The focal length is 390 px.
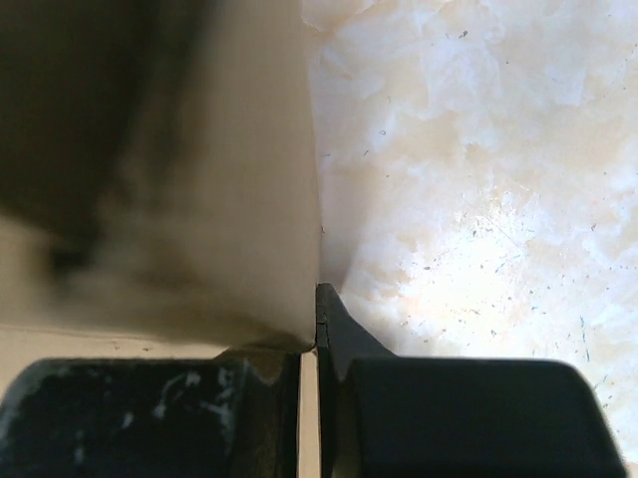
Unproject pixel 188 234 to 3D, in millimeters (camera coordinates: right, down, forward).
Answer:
(-70, -4, 209)

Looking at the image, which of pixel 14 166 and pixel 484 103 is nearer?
pixel 484 103

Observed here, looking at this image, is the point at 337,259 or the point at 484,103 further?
the point at 337,259

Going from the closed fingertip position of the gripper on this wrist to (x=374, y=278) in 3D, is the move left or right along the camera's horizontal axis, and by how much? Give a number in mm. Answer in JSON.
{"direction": "right", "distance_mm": 33}

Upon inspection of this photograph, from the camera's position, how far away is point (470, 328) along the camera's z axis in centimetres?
20.2

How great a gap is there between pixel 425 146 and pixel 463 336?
99 millimetres

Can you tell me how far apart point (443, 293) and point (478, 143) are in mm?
75

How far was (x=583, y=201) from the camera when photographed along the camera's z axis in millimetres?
179

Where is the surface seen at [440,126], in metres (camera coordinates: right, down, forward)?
(0.057, -0.054, 0.182)

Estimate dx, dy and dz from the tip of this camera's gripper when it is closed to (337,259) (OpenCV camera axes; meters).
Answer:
(0.013, -0.011, 0.057)

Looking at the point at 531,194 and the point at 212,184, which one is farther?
the point at 212,184

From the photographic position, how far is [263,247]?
0.203m

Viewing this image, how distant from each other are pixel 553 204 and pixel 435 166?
0.058 metres

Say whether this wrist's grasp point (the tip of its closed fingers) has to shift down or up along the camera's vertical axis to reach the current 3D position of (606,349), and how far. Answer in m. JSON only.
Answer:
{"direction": "down", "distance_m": 0.033}

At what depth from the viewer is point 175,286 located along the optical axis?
21.1 centimetres

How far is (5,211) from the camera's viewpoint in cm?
20.4

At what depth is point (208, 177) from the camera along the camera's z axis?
8.13 inches

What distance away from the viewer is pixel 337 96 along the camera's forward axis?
0.187m

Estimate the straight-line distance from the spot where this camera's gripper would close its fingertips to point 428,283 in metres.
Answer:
0.079

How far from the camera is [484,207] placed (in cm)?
18.7

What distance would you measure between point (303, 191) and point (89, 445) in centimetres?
17.6

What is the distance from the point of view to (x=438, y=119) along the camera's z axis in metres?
0.182

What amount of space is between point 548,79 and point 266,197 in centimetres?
14.1

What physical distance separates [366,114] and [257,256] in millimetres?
90

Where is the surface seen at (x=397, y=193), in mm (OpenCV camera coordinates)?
(39, -24, 193)
